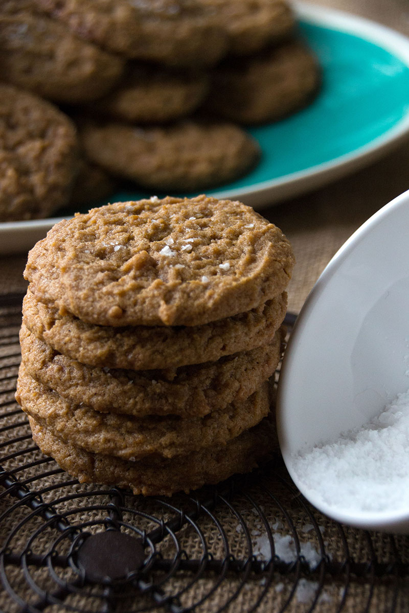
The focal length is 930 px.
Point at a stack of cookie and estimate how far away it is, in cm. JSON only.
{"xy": [153, 340], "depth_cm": 21.4}
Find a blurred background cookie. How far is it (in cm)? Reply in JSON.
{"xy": [172, 152], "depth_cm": 39.7}
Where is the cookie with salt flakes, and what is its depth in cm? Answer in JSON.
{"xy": [160, 261], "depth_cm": 22.2}
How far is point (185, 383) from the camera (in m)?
0.221
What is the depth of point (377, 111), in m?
0.467
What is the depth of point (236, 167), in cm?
40.9
